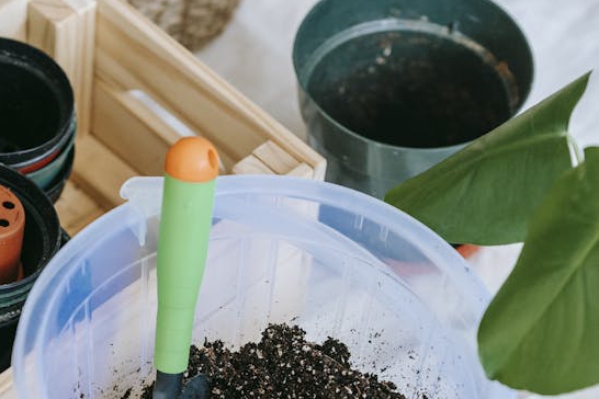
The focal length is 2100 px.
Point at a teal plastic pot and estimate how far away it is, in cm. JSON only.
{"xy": [405, 75], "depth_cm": 149.4}
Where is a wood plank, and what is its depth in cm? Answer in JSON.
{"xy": [178, 79], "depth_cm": 136.4}
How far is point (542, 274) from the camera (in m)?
1.04
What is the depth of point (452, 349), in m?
1.18
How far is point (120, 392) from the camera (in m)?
1.24
